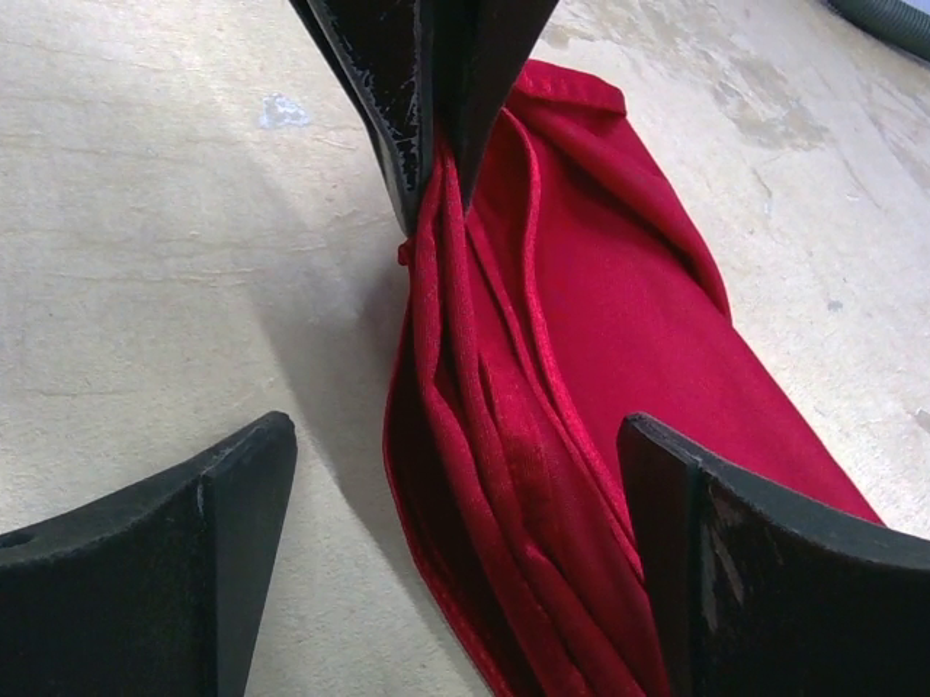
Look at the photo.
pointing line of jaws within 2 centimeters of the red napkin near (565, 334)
No.
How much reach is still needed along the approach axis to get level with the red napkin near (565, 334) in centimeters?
4.0 centimeters.
